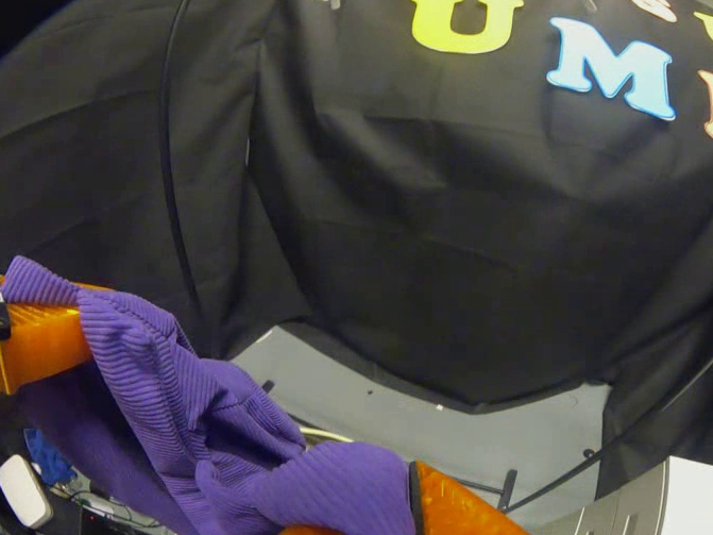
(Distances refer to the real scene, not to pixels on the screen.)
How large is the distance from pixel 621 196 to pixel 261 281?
1123 mm

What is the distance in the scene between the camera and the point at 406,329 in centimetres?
105.3

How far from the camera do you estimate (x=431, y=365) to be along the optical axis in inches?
42.48

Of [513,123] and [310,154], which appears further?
[310,154]

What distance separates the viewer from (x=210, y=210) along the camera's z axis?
3.092 feet

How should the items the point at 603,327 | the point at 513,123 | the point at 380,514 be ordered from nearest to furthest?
the point at 380,514 < the point at 513,123 < the point at 603,327

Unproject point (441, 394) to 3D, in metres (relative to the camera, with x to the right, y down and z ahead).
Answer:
(0.297, 0.509, 1.105)

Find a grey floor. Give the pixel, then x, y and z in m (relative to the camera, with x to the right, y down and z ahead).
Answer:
(399, 417), at (0.124, 0.527, 0.958)

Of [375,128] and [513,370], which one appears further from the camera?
[513,370]

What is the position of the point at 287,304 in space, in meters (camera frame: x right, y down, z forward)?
(-0.247, 0.145, 1.186)

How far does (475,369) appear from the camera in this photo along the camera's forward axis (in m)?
1.032

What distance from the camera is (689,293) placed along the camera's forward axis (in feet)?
2.179

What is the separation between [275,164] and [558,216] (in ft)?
2.715

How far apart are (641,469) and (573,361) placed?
0.492 m

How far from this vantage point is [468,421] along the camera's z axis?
942mm

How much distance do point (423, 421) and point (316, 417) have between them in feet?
1.107

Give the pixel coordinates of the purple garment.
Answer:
(186,407)

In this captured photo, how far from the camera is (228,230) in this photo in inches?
38.99

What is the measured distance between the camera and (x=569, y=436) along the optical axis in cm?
84.0
